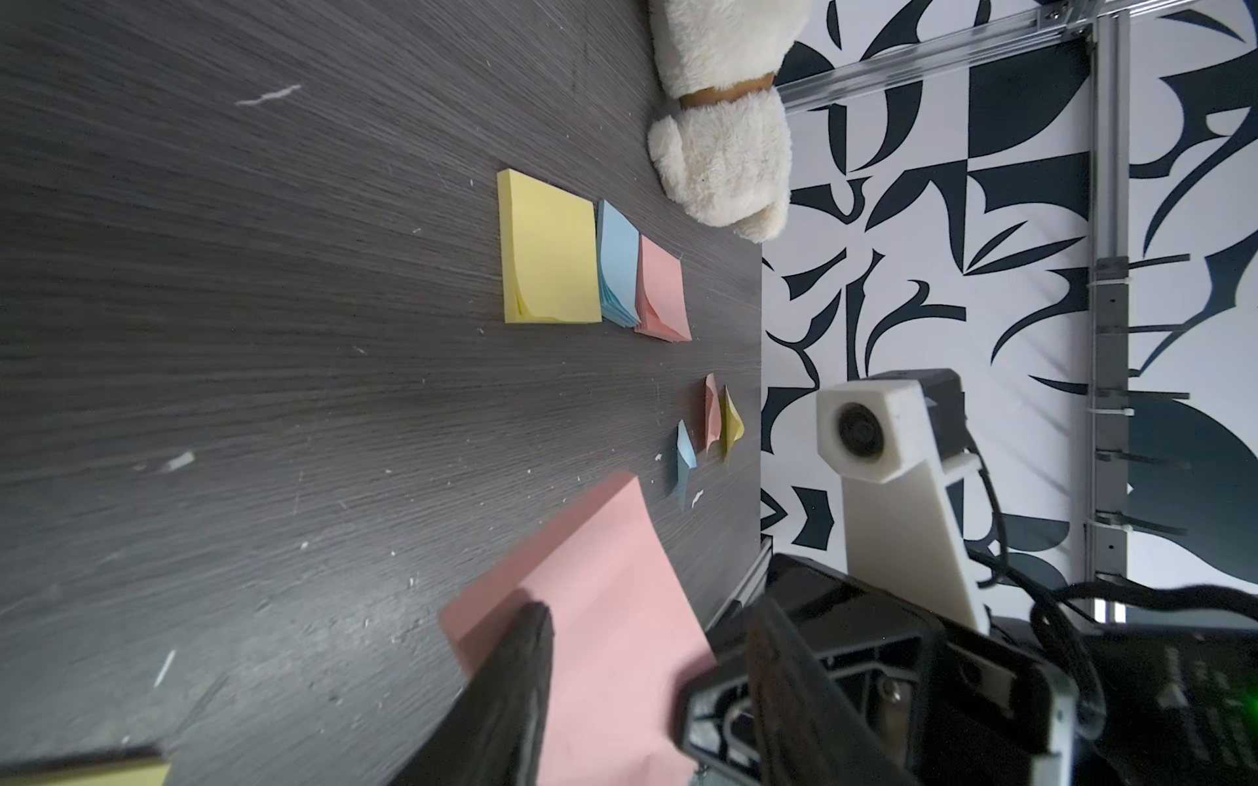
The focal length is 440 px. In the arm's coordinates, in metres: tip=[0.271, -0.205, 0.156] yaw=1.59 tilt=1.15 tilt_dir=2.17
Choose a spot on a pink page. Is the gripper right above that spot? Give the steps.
Pink page: at (591, 563)
Going straight down, the gripper lands at: (597, 615)
Offset right in the image ≈ -0.003 m
Offset up in the image ≈ 0.012 m
Image right, in the arm's axes = (cos(yaw), sin(yaw)) = (cos(1.59), sin(1.59)) = (-0.019, 1.000)
Image up, in the arm's axes = (-sin(yaw), cos(yaw)) = (-1.000, -0.019)
Move = offset right × image right + offset up × image up = -0.003 × (-0.019, 1.000) + 0.012 × (-1.000, -0.019) = (-0.012, -0.003) m
New position = tip + move = (0.271, -0.205) + (-0.012, -0.003) = (0.259, -0.208) m
Distance to move = √((-0.012)² + (-0.003)²) = 0.012 m
Lined up (within 0.02 m)? 0.012 < 0.02, so yes
